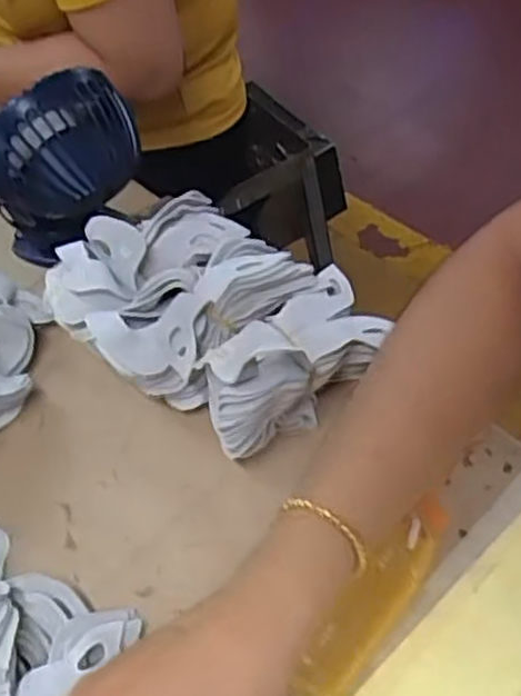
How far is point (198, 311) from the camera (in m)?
0.487
